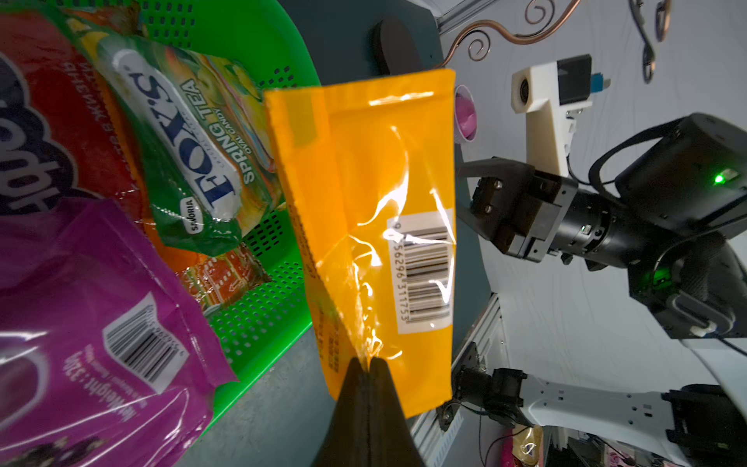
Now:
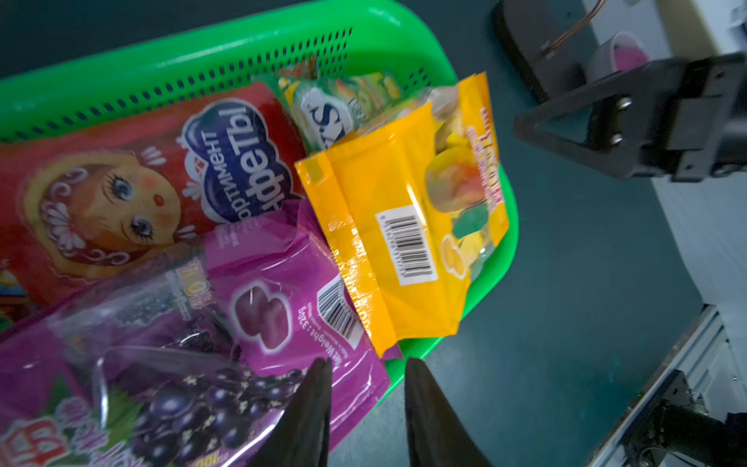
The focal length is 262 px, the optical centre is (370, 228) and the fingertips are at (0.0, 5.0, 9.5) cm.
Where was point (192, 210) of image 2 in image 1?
out of view
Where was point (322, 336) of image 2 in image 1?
[106, 386]
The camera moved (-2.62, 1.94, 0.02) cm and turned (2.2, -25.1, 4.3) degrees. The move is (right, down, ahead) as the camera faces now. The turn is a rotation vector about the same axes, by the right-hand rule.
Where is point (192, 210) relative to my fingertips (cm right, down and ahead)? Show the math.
In image 1: out of view, so can't triangulate
Depth ≈ 15.8 cm
Right of the camera = (x - centre x) × depth / focal length = (192 - 370) × 15.8 / 262 = -10.7 cm
Down from the camera = (y - centre y) × depth / focal length = (210 - 228) × 15.8 / 262 = -1.1 cm
From the fingertips = (right, down, depth) - fingertips = (-10.7, -1.1, 15.8) - (0.0, 5.0, 9.5) = (-10.7, -6.1, 6.3) cm
If I closed now, would that point be between the fingertips? no
